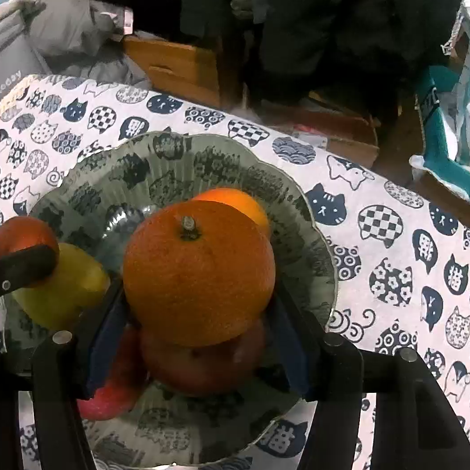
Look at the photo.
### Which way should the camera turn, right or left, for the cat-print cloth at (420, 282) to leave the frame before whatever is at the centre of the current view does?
left

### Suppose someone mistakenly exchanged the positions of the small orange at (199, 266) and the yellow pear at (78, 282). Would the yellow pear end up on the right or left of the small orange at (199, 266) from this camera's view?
right

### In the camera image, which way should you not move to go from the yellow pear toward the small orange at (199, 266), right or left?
left

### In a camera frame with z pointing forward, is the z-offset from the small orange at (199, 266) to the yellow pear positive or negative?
positive

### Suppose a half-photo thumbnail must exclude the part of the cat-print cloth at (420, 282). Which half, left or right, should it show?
left

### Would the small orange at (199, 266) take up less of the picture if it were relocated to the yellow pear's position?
yes

